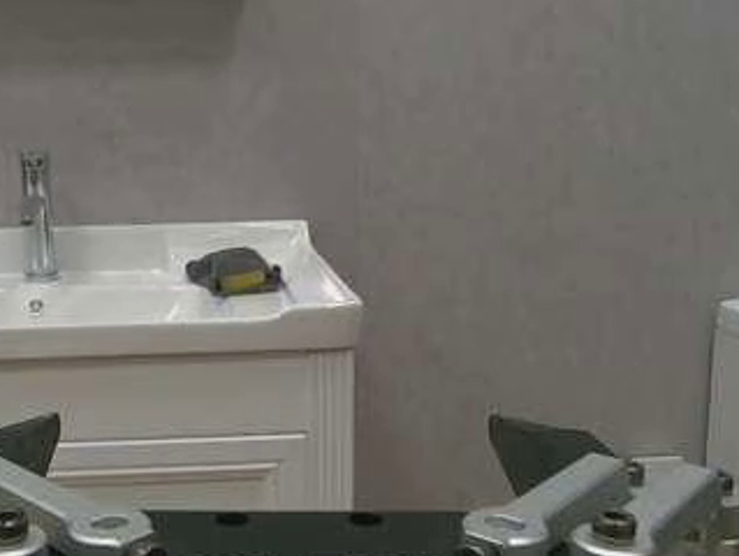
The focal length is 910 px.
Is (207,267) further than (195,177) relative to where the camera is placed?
No

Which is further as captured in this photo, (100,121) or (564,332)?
(564,332)

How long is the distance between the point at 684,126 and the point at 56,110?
913 millimetres

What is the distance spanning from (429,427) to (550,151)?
44.9 cm

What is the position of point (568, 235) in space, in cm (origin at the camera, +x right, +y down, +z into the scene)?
(29.0, -6.6, 139.7)

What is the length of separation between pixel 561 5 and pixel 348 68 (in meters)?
0.319

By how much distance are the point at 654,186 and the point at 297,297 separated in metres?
0.622

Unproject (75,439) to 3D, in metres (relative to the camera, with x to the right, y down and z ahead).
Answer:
(-0.292, 0.161, 0.879)

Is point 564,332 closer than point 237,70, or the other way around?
point 237,70

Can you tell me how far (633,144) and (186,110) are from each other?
0.656m

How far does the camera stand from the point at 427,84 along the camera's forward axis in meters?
1.312

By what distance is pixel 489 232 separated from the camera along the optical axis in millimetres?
1373

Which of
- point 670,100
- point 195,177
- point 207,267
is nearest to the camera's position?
point 207,267

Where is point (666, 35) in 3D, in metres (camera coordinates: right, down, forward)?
(0.425, -0.353, 1.366)

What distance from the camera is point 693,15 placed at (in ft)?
4.488

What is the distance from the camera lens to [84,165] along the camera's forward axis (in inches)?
48.78

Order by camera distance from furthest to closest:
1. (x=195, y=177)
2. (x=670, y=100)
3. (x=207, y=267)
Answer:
(x=670, y=100), (x=195, y=177), (x=207, y=267)

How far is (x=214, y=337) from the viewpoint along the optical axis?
0.880 m

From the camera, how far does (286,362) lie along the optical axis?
2.975ft

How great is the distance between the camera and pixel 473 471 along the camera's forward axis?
4.730ft

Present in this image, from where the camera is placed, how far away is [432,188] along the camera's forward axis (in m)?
1.344

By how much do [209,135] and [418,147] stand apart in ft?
0.989

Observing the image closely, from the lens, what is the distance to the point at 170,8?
1.220 metres
